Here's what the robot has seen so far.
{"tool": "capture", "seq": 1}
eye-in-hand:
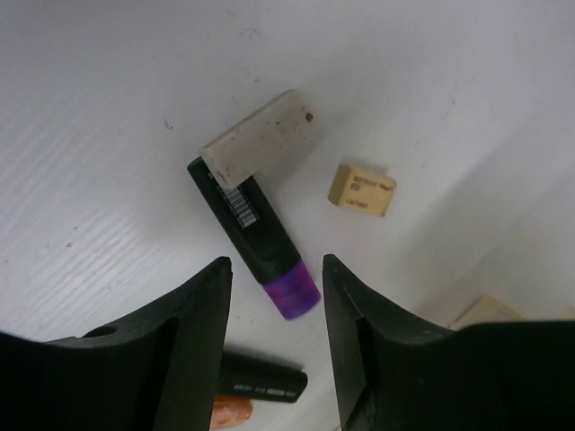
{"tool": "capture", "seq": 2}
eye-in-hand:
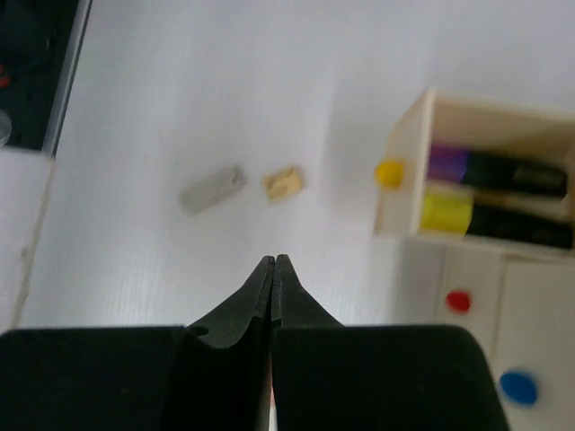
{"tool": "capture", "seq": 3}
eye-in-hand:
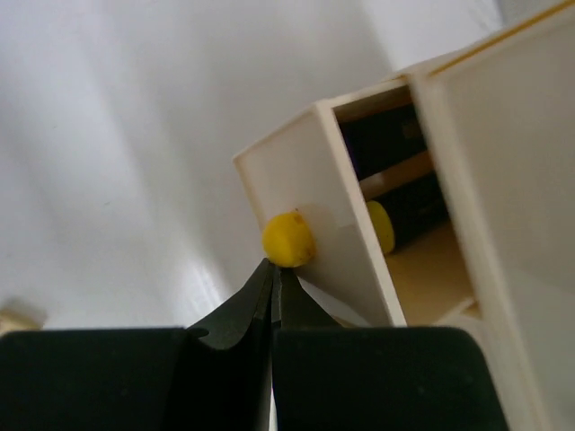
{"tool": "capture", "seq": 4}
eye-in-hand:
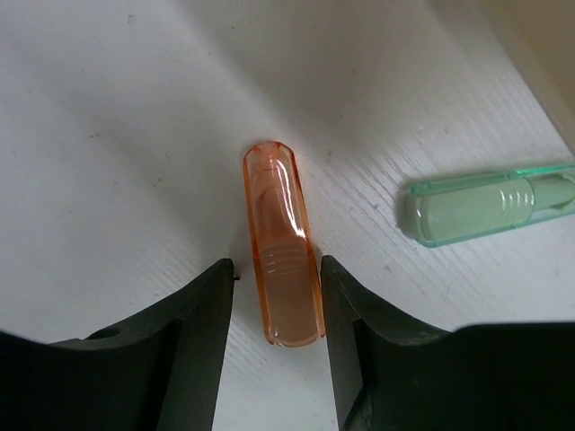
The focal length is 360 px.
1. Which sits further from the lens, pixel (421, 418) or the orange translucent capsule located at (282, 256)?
the orange translucent capsule located at (282, 256)
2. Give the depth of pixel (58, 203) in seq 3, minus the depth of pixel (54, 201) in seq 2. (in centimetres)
-12.1 cm
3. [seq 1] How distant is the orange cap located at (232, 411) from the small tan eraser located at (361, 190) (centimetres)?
15.8 cm
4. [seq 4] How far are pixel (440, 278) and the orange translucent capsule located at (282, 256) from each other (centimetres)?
7.3 cm
